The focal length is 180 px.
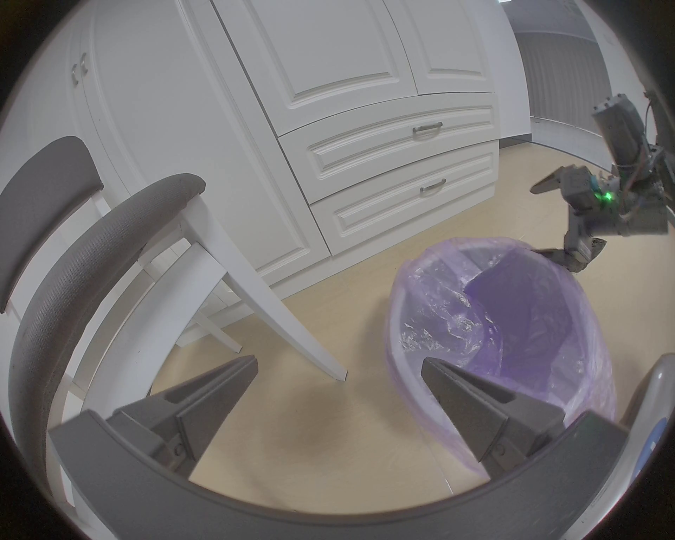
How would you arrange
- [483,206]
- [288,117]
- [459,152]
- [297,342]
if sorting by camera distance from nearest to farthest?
[297,342]
[288,117]
[459,152]
[483,206]

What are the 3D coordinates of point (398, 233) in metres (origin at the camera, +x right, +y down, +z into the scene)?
(0.215, -0.130, 0.609)

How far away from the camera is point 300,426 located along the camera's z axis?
1.033 ft

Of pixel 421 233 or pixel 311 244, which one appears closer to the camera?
pixel 311 244

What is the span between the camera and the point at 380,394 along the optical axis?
12.71 inches

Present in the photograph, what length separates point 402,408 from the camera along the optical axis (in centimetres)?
28.8

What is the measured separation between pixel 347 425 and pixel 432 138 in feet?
2.493

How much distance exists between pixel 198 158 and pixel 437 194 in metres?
0.706

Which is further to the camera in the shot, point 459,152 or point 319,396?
point 459,152

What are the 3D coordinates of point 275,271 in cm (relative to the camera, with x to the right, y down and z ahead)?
(-19.1, 0.1, 54.5)

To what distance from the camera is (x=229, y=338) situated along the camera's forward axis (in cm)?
49.7

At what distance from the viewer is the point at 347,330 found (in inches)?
18.20

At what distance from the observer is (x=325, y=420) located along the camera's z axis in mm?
313

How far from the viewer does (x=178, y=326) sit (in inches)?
4.16

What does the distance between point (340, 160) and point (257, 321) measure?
1.864ft

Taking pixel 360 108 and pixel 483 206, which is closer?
pixel 360 108

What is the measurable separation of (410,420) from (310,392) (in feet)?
0.734

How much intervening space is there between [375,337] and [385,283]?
0.173 meters

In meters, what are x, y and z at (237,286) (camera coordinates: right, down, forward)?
(-0.098, 0.015, 0.165)

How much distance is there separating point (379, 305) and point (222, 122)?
0.591 meters

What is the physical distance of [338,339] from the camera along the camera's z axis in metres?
0.453

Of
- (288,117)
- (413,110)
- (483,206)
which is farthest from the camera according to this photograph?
(483,206)

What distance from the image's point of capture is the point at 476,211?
616 millimetres
